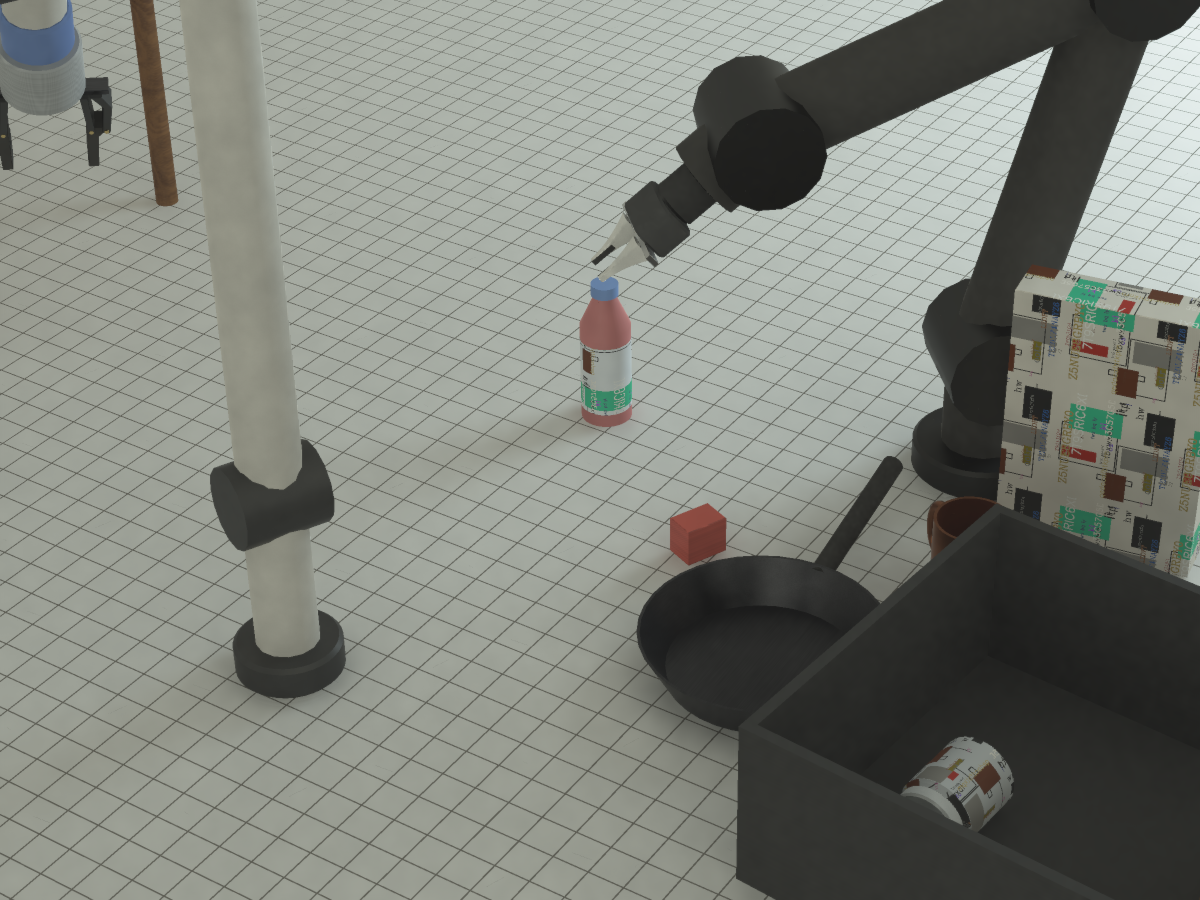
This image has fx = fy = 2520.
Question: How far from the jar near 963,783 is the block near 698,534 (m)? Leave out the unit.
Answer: 0.47

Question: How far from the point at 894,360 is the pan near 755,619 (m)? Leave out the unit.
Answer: 0.51

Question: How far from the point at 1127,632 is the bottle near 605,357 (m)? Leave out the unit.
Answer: 0.68

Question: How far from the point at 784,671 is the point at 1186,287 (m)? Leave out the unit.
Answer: 0.88

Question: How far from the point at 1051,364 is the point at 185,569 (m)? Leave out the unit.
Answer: 0.89

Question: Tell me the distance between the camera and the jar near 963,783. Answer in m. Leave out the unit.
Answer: 2.15

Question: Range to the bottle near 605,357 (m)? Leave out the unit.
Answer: 2.70

